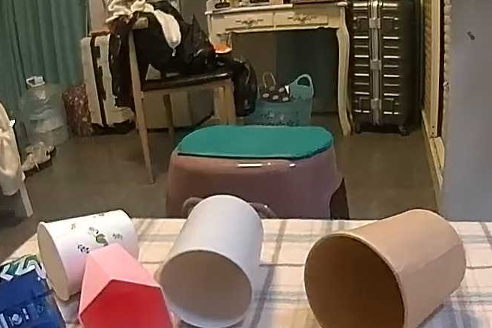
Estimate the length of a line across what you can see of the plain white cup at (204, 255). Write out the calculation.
Real span ≈ 6.7 cm
Edge pixels: (176, 240), (257, 284)
Span in the image = √((257 − 176)² + (284 − 240)²) = 92 px
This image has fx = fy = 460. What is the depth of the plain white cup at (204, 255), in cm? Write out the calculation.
Depth = focal length × real span / span in the image = 460 × 6.7 / 92 = 33.5 cm
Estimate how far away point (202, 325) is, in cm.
33.4
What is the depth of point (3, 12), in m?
2.905
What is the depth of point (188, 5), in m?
2.466
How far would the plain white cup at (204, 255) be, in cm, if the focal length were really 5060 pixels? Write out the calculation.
Depth = focal length × real span / span in the image = 5060 × 6.7 / 92 = 368.5 cm
